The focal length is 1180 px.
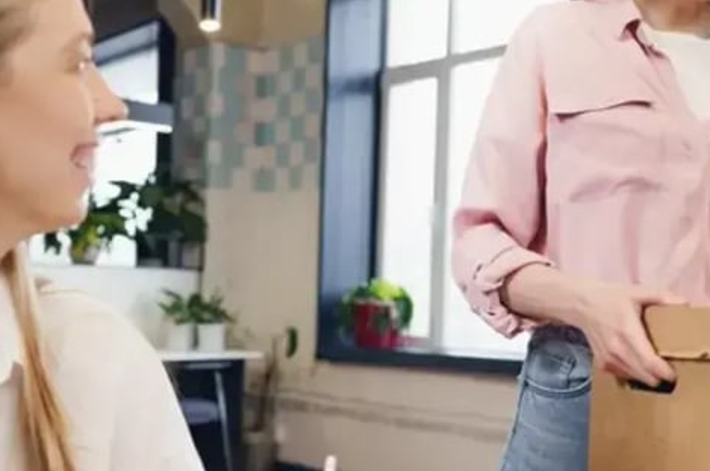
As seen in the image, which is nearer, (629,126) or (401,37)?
(629,126)

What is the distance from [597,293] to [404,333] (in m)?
4.14

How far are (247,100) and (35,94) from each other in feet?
16.1

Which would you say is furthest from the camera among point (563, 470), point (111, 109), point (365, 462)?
point (365, 462)

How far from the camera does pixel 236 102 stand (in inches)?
227

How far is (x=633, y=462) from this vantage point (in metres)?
1.04

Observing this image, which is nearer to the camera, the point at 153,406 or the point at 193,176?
the point at 153,406

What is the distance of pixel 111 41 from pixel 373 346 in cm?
237

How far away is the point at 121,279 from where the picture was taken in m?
5.50

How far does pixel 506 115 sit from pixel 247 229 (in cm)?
454

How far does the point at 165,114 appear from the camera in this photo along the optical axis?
5387 millimetres

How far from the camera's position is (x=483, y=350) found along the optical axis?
4.81m

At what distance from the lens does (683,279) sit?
47.2 inches

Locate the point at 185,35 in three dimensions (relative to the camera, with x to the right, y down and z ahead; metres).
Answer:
(-0.82, -0.97, 5.87)

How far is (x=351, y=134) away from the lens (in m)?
5.41

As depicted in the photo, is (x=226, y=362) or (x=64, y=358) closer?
(x=64, y=358)

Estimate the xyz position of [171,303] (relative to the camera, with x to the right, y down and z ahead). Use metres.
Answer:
(-0.83, 0.31, 5.50)

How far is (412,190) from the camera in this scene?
530 centimetres

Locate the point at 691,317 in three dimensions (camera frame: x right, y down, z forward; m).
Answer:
(0.28, 0.07, 0.95)

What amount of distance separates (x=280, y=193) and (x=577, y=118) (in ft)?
14.7

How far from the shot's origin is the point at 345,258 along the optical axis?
5384mm

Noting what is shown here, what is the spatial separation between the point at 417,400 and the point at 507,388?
1.74 feet

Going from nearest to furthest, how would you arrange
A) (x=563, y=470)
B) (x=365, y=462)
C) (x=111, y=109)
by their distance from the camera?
(x=111, y=109) → (x=563, y=470) → (x=365, y=462)
